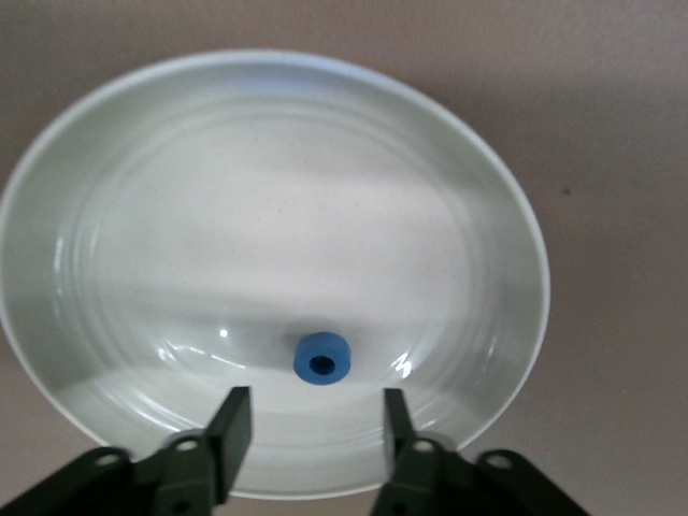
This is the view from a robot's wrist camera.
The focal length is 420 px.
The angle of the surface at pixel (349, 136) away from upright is 74°.
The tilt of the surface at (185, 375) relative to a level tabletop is 9°.
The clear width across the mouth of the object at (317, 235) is 0.187 m.
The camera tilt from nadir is 28°.
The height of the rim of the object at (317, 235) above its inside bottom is 0.023 m.
